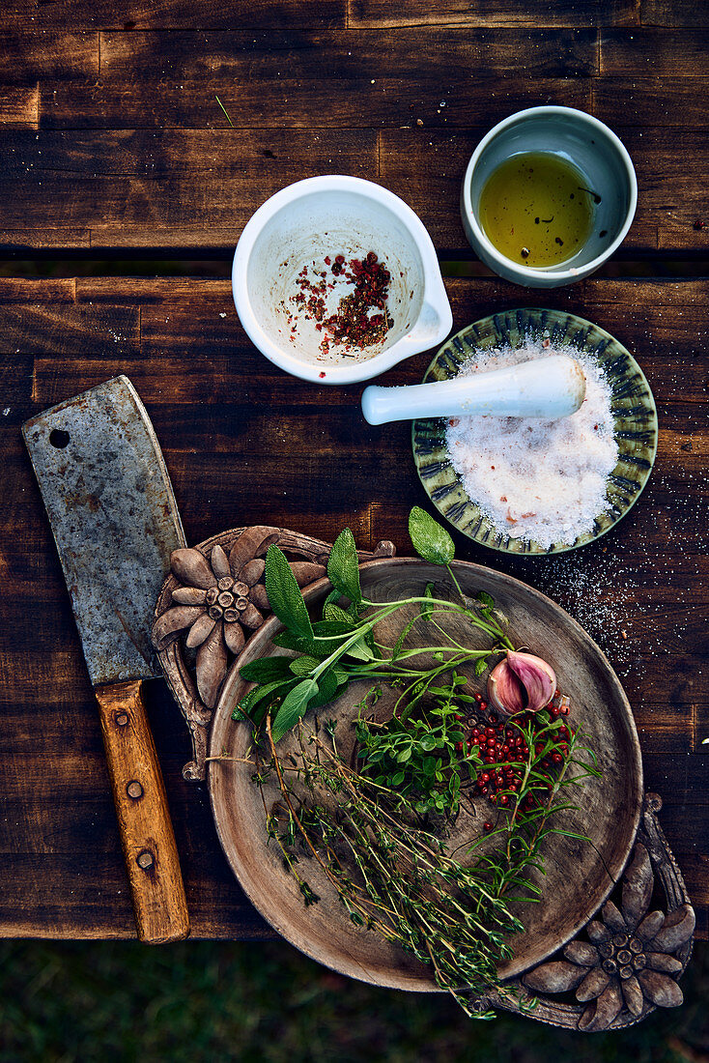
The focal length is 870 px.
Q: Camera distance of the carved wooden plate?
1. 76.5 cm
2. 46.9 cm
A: 2
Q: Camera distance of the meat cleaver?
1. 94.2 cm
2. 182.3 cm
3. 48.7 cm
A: 3
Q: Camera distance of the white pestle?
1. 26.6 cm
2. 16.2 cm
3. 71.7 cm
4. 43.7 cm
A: 4
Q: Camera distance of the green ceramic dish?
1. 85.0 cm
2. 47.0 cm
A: 2
